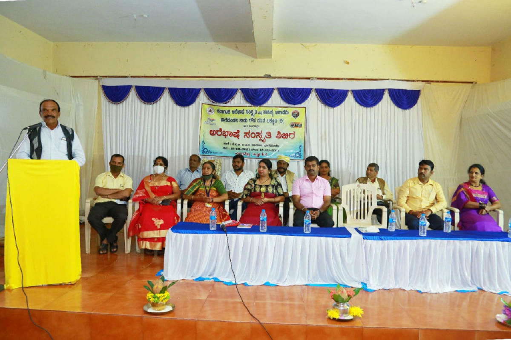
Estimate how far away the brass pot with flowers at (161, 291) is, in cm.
289.6
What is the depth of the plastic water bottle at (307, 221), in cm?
371.9
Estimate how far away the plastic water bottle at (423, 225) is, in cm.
364.8
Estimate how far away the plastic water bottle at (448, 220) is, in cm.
391.4
